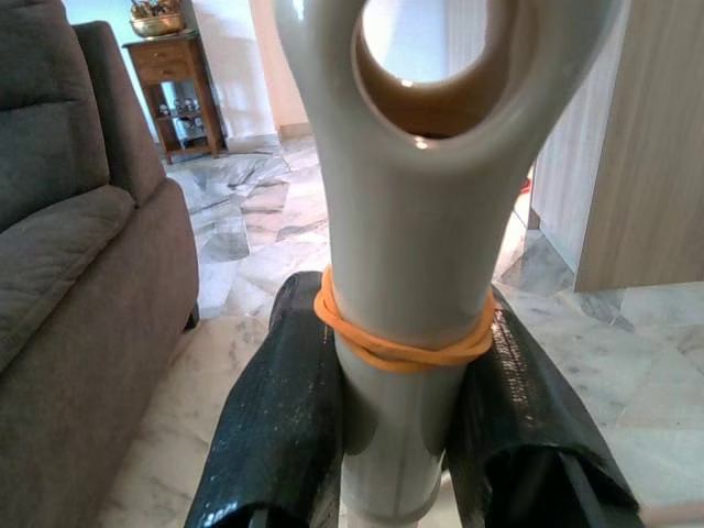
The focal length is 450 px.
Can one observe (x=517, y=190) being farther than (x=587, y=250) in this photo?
No

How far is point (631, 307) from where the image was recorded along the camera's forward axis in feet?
3.966

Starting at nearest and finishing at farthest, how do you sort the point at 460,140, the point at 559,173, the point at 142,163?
the point at 460,140 → the point at 142,163 → the point at 559,173

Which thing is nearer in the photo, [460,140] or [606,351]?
[460,140]

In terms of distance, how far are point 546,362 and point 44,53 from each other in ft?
3.517

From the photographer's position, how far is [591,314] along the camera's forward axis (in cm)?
120.9

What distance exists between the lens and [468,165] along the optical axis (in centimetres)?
6.3

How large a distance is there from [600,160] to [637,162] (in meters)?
0.090

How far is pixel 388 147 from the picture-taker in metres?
0.063

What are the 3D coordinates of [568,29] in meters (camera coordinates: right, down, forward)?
(0.028, -0.031, 0.060)

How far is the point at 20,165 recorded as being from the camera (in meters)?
0.865

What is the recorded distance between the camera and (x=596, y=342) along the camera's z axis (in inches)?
44.20

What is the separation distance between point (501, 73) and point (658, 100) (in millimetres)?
1191

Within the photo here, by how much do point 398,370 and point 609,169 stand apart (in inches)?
48.17

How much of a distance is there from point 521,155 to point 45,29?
107.5 cm

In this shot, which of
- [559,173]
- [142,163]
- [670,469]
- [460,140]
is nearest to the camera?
[460,140]

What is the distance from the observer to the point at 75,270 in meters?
0.810

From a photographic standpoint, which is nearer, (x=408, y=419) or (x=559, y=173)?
(x=408, y=419)

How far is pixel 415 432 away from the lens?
0.231 ft

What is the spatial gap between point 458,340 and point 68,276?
911mm

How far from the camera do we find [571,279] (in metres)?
1.335

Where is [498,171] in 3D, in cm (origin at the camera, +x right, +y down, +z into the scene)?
(2.1, -1.3, 6.6)

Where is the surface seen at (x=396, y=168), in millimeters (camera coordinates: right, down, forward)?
(6, -13, 64)
